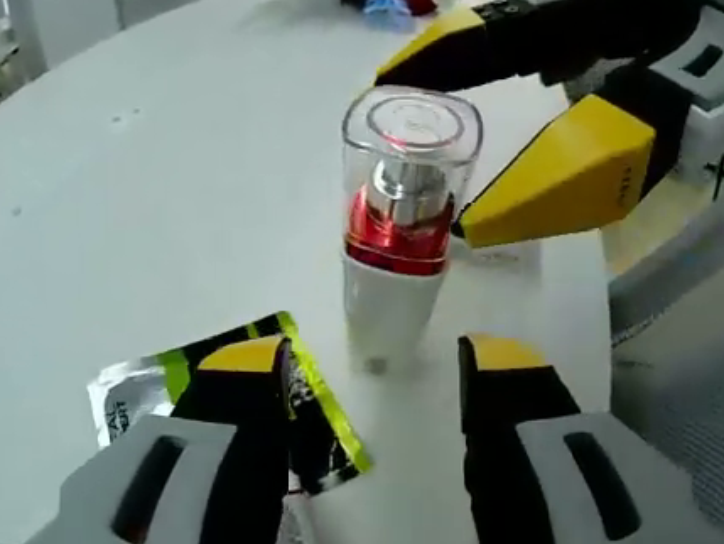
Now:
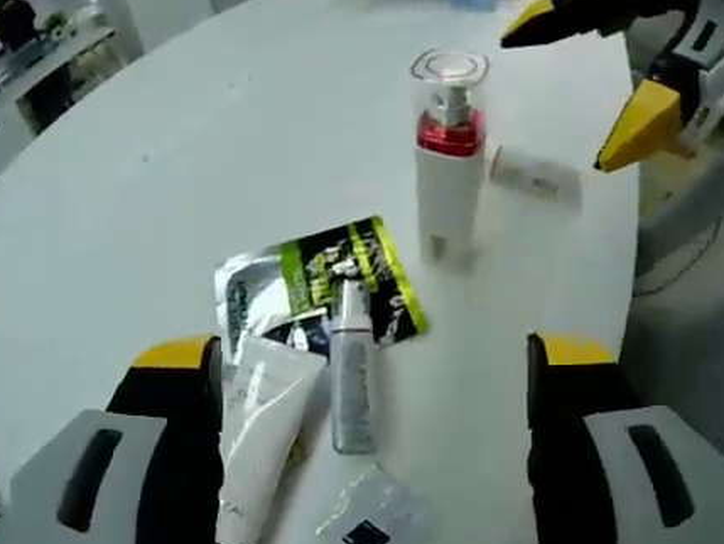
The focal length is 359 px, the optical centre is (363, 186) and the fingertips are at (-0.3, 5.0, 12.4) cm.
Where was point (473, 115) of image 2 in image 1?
[443, 210]
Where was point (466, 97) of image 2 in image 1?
[439, 182]
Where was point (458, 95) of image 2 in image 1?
[422, 177]
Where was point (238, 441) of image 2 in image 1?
out of view
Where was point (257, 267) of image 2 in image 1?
[137, 383]
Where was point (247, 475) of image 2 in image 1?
out of view
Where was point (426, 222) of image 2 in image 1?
[358, 333]
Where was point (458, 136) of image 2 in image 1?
[416, 241]
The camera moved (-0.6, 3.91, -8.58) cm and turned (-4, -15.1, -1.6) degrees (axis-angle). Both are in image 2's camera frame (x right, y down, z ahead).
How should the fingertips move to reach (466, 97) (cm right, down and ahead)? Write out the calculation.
Same point in image 1: (439, 182)
Lens distortion: small
Corrected for the turn = (439, 182) rotated by (4, 15.1, 1.6) degrees = (547, 159)
Parallax in x = 547 - 466 = 81 px
Pixels from centre = 547 - 363 = 184 px
Depth = (focal length × move right - pixels from centre × move ahead) / parallax = (359 × (-0.6) - 184 × (-8.58)) / 81 = (-215.4 - (-1578.72)) / 81 = 1363.32 / 81 = 16.8 cm
Right of the camera ≈ 5.1 cm
Down from the camera ≈ -4.4 cm
Offset = (right, down, depth) - fingertips = (5.1, -4.4, 16.8) - (-0.3, 5.0, 12.4) = (5.4, -9.4, 4.4) cm
Is that point where the fingertips would close? no
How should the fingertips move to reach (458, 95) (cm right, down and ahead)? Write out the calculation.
Same point in image 1: (422, 177)
Lens distortion: small
Corrected for the turn = (422, 177) rotated by (4, 15.1, 1.6) degrees = (527, 153)
Parallax in x = 527 - 458 = 69 px
Pixels from centre = 527 - 363 = 164 px
Depth = (focal length × move right - pixels from centre × move ahead) / parallax = (359 × (-0.6) - 164 × (-8.58)) / 69 = (-215.4 - (-1407.12)) / 69 = 1191.72 / 69 = 17.3 cm
Right of the camera ≈ 4.8 cm
Down from the camera ≈ -4.6 cm
Offset = (right, down, depth) - fingertips = (4.8, -4.6, 17.3) - (-0.3, 5.0, 12.4) = (5.1, -9.6, 4.9) cm
Is that point where the fingertips would close? no
